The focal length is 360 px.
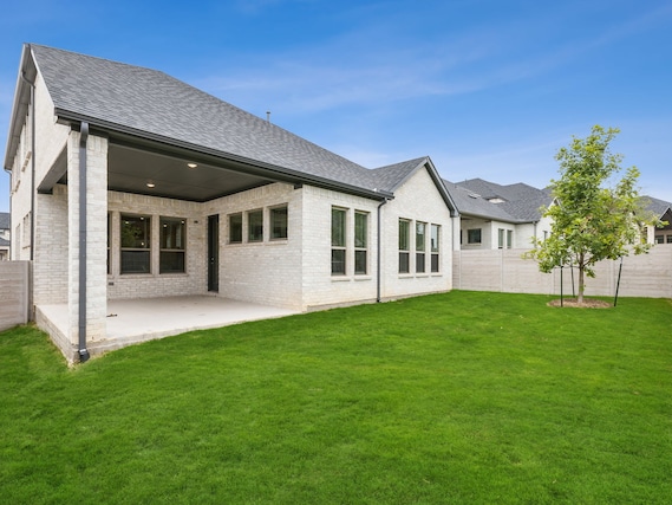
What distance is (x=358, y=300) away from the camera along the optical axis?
10.7 meters

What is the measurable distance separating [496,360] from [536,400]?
159 cm

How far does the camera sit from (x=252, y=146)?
8.79 m

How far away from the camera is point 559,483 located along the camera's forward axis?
2512mm

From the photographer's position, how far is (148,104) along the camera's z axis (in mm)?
7653

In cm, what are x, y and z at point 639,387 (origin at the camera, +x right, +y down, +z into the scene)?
(352, 157, 438)

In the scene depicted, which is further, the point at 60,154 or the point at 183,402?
the point at 60,154

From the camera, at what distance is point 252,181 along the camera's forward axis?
976 centimetres

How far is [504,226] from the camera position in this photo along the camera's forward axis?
2135cm

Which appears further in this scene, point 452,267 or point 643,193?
point 452,267

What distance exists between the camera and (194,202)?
40.4ft

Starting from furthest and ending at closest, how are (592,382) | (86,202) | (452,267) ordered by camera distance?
(452,267) → (86,202) → (592,382)

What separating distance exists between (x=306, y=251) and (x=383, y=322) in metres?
2.59

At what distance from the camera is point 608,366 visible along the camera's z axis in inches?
207

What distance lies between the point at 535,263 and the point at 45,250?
52.5ft

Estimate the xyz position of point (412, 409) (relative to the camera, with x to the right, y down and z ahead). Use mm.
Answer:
(763, 1575, 3684)

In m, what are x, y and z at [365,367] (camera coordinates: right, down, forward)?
(0.40, 1.60, 5.11)

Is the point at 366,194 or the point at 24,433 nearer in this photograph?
the point at 24,433

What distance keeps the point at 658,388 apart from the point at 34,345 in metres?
9.56

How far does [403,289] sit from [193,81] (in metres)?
19.0

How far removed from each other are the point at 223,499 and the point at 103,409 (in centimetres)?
223

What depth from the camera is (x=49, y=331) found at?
7.13 m

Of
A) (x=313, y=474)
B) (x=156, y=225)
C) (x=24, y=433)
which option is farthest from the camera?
(x=156, y=225)
